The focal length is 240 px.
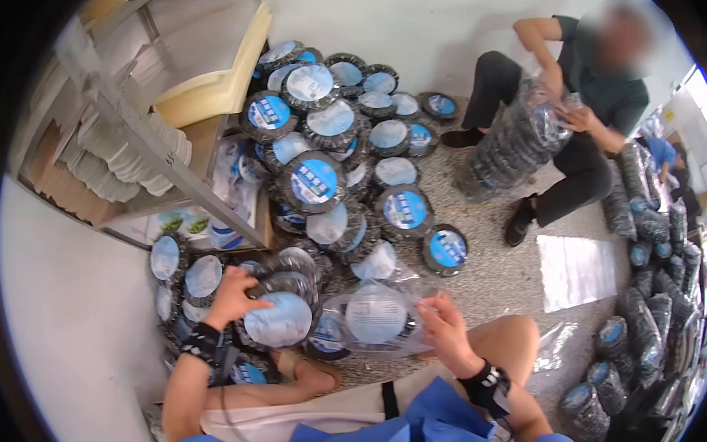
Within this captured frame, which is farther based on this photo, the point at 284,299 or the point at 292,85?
the point at 292,85

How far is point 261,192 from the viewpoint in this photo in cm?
82.2

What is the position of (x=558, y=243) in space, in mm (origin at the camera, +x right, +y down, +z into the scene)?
(1036, 90, 898)

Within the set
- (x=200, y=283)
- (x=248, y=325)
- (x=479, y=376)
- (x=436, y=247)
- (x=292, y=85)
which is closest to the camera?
(x=479, y=376)

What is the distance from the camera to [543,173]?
1.018 meters

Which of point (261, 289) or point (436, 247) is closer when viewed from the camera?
point (261, 289)

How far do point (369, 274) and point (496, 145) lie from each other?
0.617m

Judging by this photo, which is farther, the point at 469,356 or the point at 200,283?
the point at 200,283

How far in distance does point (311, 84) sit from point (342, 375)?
976 mm

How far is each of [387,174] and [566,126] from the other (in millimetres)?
663

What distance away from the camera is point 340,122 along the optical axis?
745mm

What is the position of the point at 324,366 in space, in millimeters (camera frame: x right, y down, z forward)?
(-101, 470, 684)

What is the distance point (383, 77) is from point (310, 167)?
0.657 m

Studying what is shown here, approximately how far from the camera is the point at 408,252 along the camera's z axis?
34.62 inches

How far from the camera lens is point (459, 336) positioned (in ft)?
1.033

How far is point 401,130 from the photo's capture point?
0.926 meters

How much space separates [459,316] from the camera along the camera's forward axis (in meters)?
0.335

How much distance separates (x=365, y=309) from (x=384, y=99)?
89.3cm

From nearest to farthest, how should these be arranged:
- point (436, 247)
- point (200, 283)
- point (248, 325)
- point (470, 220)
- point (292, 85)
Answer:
1. point (248, 325)
2. point (200, 283)
3. point (292, 85)
4. point (436, 247)
5. point (470, 220)

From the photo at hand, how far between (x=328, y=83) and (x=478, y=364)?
84.1cm

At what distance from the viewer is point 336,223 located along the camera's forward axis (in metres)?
0.738

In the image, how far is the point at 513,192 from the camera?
0.981 meters

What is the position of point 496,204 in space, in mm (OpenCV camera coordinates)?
(653, -85, 973)
